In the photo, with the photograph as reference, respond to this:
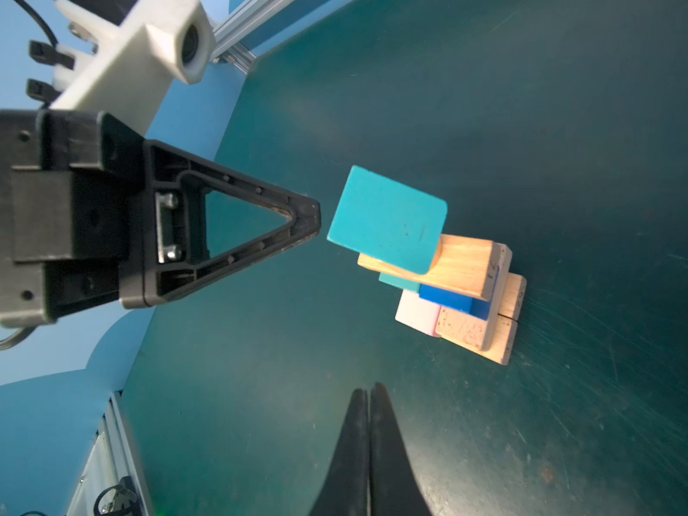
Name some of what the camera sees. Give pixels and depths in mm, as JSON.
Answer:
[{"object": "tan bars", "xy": [460, 268], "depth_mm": 133}]

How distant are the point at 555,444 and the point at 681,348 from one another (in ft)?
0.238

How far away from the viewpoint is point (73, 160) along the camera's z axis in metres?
0.101

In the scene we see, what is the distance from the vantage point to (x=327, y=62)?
0.416 metres

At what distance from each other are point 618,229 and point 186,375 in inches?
20.01

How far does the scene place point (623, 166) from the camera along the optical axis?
15.5cm

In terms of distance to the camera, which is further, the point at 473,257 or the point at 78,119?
the point at 473,257

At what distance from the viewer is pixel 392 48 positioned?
0.324 metres

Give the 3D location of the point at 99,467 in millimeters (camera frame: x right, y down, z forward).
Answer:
(-421, 338, 557)

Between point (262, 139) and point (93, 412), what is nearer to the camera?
point (262, 139)

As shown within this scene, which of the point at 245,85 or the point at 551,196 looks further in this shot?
the point at 245,85

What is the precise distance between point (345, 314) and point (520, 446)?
15.3 centimetres

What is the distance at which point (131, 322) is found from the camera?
0.608 meters

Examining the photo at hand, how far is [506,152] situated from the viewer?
0.668ft

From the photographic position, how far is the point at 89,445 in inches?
24.45

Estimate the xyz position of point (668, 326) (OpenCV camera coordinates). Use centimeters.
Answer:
(15.5, 3.1, 13.2)

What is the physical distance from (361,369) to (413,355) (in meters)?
0.049

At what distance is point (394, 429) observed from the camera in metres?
0.076
